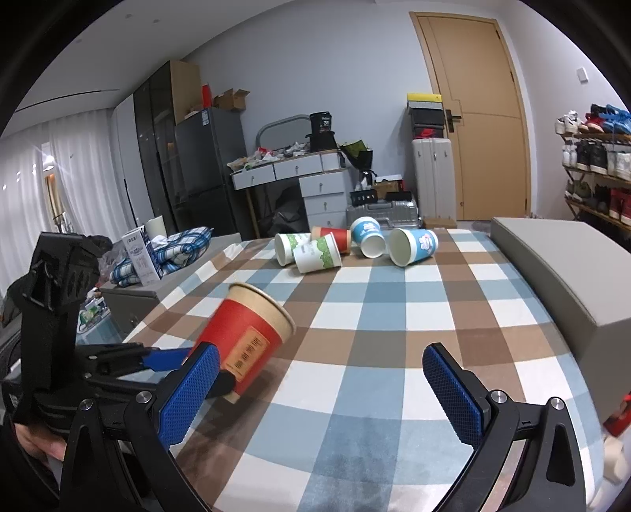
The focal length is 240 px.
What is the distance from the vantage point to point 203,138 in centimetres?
175.0

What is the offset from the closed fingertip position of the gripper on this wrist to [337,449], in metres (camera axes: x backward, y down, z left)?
(-0.032, 0.109, -0.012)

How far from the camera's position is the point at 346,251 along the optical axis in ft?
1.715

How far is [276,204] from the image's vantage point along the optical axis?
230.0 cm

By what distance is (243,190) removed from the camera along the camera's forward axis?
2.103 metres

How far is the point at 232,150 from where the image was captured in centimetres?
198.7

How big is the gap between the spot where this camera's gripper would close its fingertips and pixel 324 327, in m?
0.192

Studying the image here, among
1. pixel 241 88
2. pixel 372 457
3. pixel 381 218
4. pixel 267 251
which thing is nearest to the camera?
pixel 372 457

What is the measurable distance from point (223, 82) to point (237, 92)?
385mm

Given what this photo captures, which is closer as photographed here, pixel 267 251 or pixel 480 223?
pixel 267 251

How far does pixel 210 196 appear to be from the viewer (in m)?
2.003

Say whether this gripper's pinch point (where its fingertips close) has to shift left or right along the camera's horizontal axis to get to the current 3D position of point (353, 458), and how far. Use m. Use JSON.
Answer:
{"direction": "right", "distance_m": 0.024}

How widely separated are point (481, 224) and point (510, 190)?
47.6cm

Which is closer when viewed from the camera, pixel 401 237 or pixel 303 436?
pixel 303 436

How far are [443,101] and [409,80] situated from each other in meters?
0.340

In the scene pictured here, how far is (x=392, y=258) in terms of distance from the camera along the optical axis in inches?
18.19

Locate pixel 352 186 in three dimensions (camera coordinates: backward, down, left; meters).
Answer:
(-1.969, -0.736, -0.257)

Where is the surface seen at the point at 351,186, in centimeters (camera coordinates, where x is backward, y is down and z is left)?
(-196.9, -73.6, -25.3)

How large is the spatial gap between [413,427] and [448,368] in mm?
127

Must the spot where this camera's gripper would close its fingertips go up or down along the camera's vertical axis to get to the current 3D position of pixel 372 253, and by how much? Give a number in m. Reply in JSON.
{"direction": "up", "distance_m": 0.077}

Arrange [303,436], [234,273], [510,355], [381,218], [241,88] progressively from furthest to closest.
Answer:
[241,88], [381,218], [234,273], [510,355], [303,436]

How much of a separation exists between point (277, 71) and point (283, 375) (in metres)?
2.585

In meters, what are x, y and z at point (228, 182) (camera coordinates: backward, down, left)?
(-1.946, -0.814, 0.837)

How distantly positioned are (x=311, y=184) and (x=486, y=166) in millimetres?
1574

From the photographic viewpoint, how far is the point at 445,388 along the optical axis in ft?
0.270

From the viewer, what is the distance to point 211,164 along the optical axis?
185.6 centimetres

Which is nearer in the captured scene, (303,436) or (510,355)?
(303,436)
